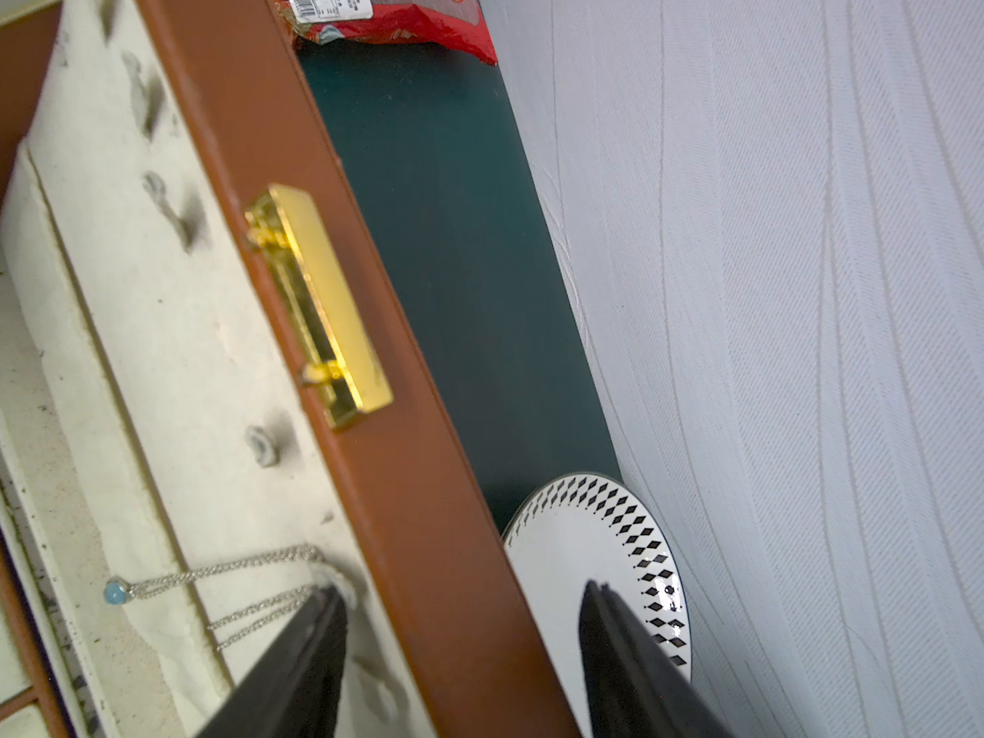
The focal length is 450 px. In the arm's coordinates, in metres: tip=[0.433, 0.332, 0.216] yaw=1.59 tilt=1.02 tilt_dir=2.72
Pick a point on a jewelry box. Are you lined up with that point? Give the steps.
Jewelry box: at (251, 110)
Where the gripper would land if it went straight down: (457, 615)
Error right in the image ≈ -0.061 m
Error up in the image ≈ 0.071 m
Image right, in the arm's axes = (cos(yaw), sin(yaw)) = (cos(1.59), sin(1.59)) = (-0.019, 1.000)
Image up, in the arm's axes = (-sin(yaw), cos(yaw)) = (-1.000, -0.019)
Move = error right × image right + error up × image up = -0.061 × (-0.019, 1.000) + 0.071 × (-1.000, -0.019) = (-0.070, -0.062) m
New position = tip + move = (0.433, 0.332) + (-0.070, -0.062) = (0.363, 0.270) m
Distance to move = √((-0.070)² + (-0.062)²) = 0.094 m
Lined up (within 0.02 m)? 0.094 ≥ 0.02, so no
